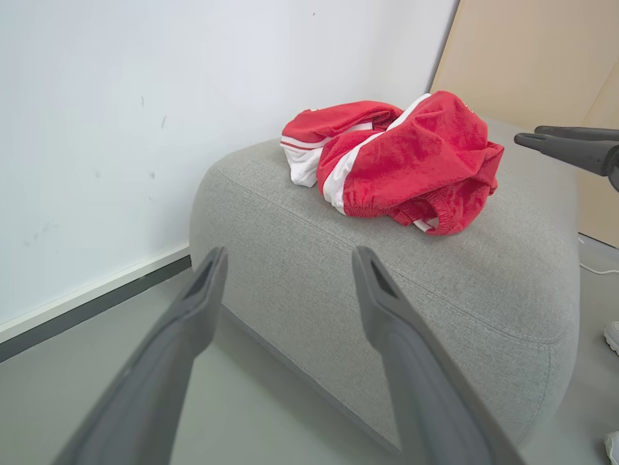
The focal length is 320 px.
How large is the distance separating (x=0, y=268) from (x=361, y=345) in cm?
52.9

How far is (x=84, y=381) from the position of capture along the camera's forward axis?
0.465 m

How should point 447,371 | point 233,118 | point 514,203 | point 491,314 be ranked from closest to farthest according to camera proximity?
point 447,371
point 491,314
point 514,203
point 233,118

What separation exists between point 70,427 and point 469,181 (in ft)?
2.116

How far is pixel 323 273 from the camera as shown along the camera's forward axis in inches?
15.15

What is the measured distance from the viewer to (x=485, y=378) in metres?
0.311

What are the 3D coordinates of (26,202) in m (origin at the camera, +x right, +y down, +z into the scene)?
(-0.406, -0.044, 0.410)

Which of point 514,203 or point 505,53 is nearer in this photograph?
point 514,203

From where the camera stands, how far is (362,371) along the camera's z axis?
38.2 cm

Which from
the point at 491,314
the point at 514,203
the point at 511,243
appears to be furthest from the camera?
the point at 514,203

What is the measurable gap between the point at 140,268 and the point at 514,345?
62.5cm

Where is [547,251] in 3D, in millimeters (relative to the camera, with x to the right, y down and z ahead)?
(303, 24, 404)

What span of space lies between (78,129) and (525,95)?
1304 millimetres

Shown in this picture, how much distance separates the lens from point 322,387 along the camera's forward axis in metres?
0.452

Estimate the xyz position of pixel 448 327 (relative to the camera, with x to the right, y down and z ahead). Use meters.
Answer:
(0.145, 0.099, 0.325)

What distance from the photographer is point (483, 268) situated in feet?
1.151

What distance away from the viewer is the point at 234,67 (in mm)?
601

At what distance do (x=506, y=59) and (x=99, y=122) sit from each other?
49.11 inches

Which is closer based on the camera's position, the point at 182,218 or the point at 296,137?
the point at 296,137

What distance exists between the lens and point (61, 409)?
423 mm

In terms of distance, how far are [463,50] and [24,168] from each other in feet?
4.391

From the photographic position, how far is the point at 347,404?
0.422m

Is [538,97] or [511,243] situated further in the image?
[538,97]
